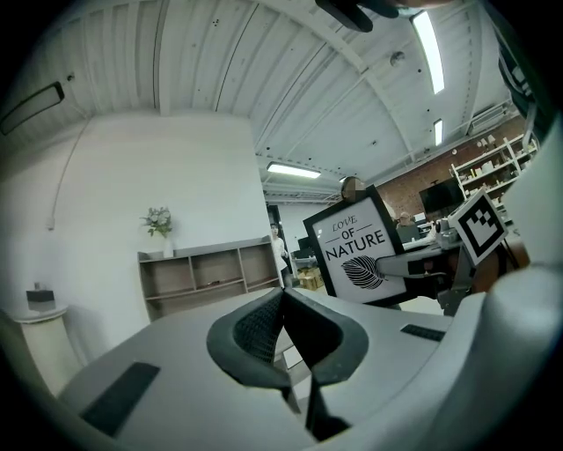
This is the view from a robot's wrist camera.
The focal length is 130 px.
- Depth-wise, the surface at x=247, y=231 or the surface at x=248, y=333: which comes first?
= surface at x=248, y=333
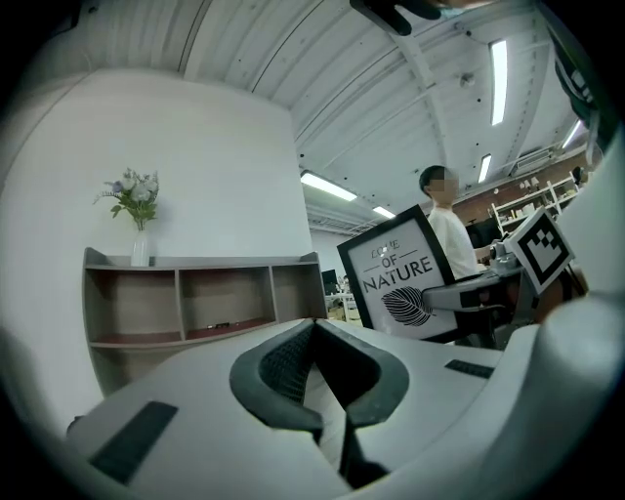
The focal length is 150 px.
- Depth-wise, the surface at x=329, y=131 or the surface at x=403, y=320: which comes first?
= surface at x=403, y=320
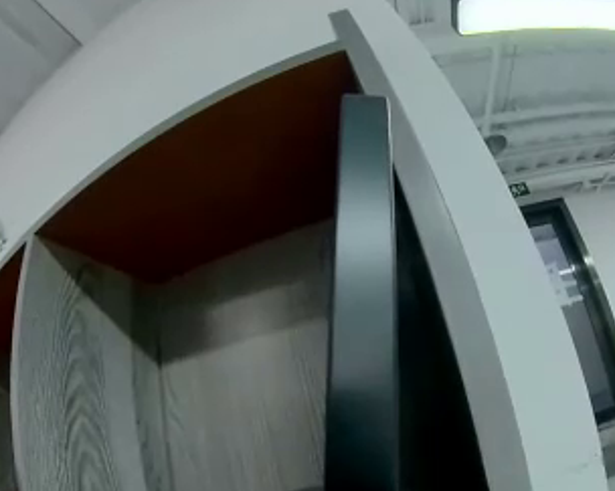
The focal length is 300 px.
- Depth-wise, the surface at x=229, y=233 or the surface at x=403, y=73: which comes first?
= surface at x=229, y=233
